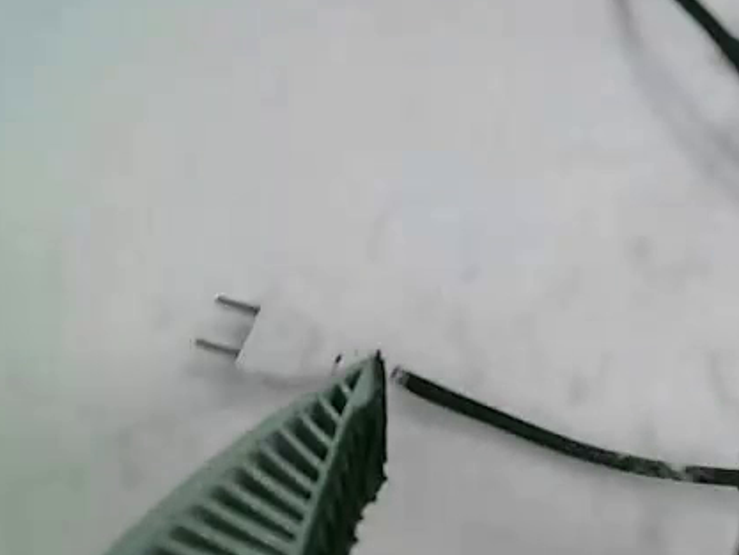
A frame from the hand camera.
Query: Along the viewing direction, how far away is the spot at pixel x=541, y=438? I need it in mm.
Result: About 182 mm
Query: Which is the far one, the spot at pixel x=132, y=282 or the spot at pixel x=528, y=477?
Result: The spot at pixel x=132, y=282
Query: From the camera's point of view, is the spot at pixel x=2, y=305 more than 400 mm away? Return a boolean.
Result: False
